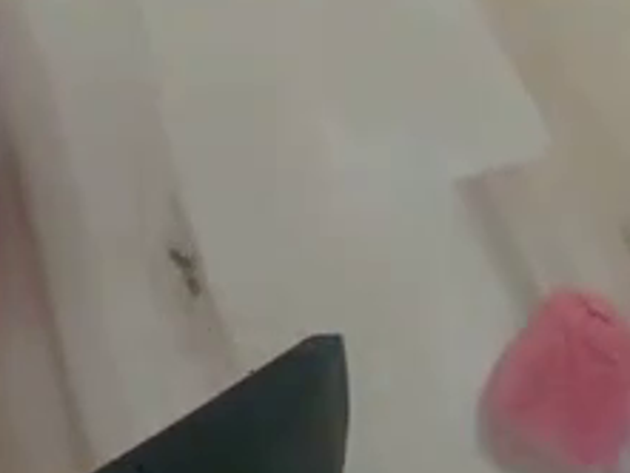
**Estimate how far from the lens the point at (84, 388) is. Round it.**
About 7 inches

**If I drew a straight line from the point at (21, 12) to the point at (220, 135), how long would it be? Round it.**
About 2 inches

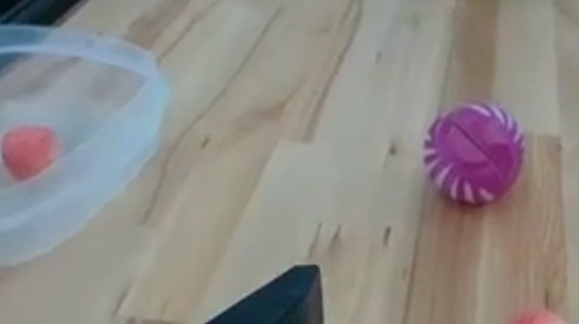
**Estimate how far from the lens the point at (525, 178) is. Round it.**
About 16 inches

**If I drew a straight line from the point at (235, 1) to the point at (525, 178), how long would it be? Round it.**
About 13 inches

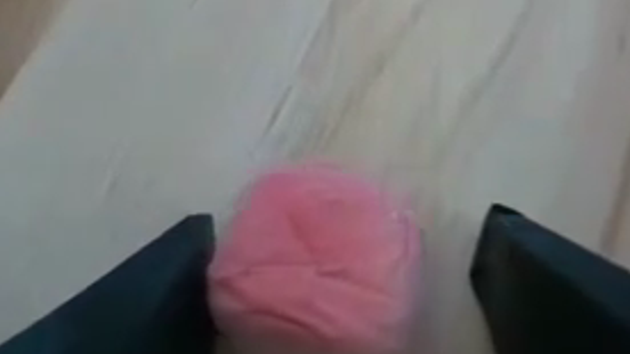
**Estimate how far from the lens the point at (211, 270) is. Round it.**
About 4 inches

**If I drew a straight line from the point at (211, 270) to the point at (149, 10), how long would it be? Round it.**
About 2 inches

